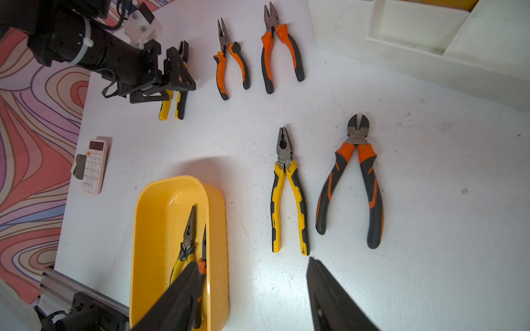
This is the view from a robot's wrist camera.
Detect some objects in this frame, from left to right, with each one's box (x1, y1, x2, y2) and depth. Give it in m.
- white calculator: [82, 139, 108, 194], 0.498 m
- yellow plastic bin: [129, 176, 229, 331], 0.377 m
- yellow pliers: [170, 205, 197, 283], 0.333 m
- orange and black pliers: [214, 18, 250, 100], 0.356 m
- orange and black pliers: [261, 2, 305, 94], 0.336 m
- yellow pliers: [271, 127, 309, 256], 0.282 m
- orange and black pliers: [316, 114, 384, 249], 0.236 m

